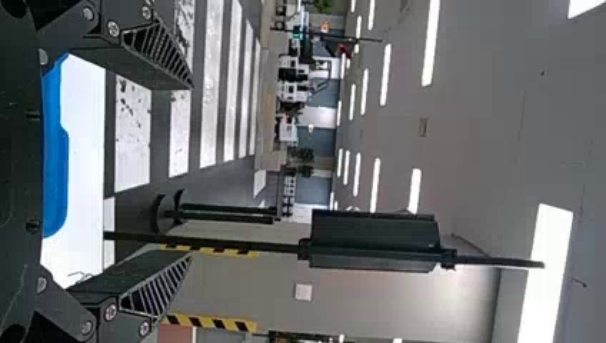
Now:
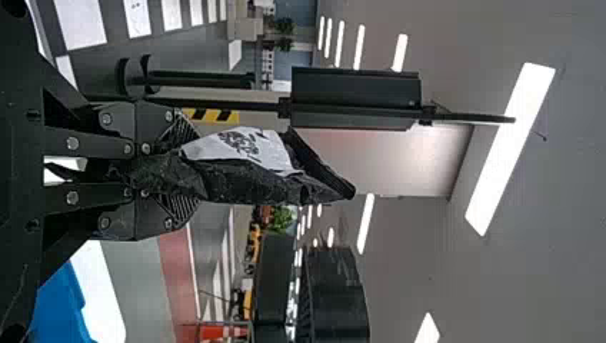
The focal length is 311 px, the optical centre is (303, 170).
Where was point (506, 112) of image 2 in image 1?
[533, 255]
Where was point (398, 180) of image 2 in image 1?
[427, 324]
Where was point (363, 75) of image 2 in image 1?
[380, 217]
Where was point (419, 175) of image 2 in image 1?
[450, 316]
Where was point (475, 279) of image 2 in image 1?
out of view
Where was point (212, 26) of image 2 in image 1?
[241, 160]
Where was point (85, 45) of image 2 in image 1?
[130, 186]
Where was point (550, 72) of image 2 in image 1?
[568, 215]
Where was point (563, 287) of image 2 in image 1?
out of view
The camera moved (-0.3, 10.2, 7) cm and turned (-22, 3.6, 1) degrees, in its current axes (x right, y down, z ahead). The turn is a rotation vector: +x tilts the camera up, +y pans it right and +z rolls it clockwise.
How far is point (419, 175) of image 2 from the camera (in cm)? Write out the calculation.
Same point in image 1: (450, 316)
Lens distortion: small
Without the rotation = (450, 316) rotated by (22, -3.6, -1) degrees = (416, 183)
Disparity in y = 183 - 175 = 8 px, too small to triangulate
Estimated depth: about 268.1 cm
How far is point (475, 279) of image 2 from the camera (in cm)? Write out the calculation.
Same point in image 1: out of view, so can't triangulate
Estimated depth: about 240.6 cm
